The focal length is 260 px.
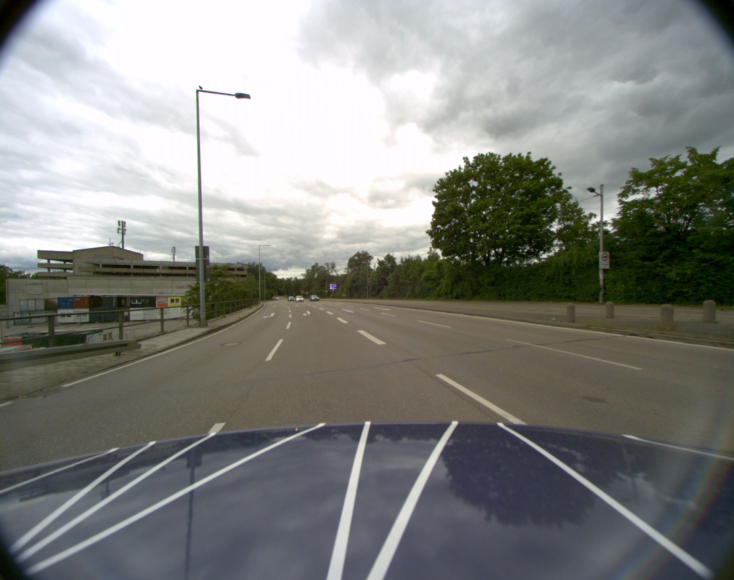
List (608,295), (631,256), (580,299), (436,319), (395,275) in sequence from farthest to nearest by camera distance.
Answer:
(395,275), (580,299), (608,295), (631,256), (436,319)

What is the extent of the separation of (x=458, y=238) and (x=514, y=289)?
7.73 meters

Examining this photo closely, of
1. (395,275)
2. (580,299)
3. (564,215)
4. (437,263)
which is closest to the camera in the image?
(580,299)

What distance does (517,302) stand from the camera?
2369cm

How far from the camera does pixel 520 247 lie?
29355 mm

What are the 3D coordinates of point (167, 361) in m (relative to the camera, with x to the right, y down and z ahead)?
(-5.46, 1.86, 7.00)

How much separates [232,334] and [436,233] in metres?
23.2

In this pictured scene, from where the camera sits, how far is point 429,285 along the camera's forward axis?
37865 mm

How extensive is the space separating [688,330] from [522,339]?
4.91 metres

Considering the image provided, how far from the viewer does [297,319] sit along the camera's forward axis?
17.2 m

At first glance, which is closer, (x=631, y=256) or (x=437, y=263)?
(x=631, y=256)

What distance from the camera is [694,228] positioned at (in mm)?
14605

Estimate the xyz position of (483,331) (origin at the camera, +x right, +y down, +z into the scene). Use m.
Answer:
(4.34, 1.45, 9.69)

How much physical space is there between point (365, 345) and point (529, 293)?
22.6 m

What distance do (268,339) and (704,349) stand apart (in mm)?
12364

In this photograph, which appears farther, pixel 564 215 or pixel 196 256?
pixel 564 215

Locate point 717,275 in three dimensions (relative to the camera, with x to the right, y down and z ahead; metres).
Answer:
(18.74, -0.93, 13.85)

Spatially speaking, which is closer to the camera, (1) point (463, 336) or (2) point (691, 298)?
(1) point (463, 336)

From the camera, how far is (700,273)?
46.9 feet

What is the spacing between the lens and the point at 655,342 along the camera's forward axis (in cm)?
689

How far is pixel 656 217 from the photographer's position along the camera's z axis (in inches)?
622

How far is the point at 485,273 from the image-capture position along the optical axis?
1128 inches

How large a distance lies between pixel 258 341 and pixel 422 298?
3318 cm
